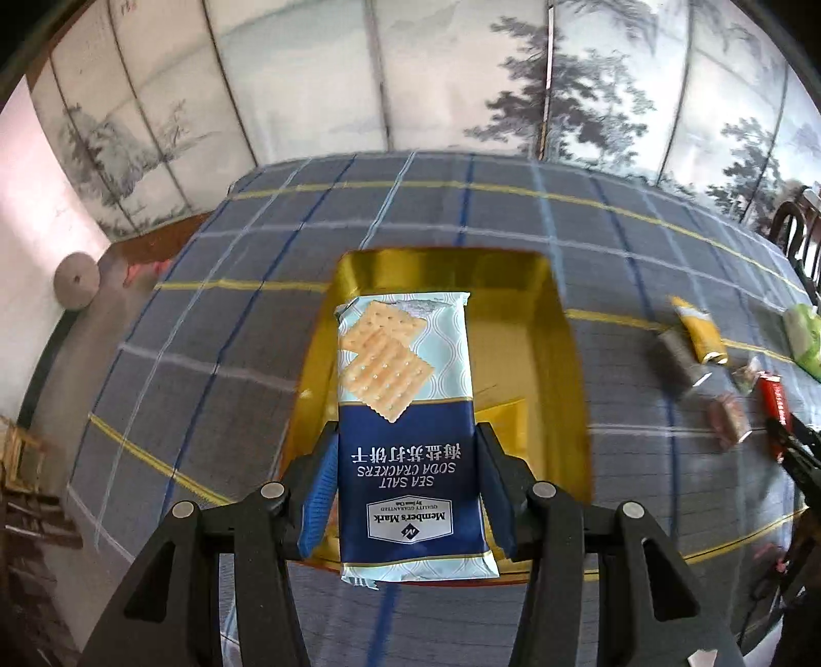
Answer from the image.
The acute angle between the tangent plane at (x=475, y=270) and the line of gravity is 2°.
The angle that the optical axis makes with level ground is 54°.
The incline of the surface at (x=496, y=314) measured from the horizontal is 1°.
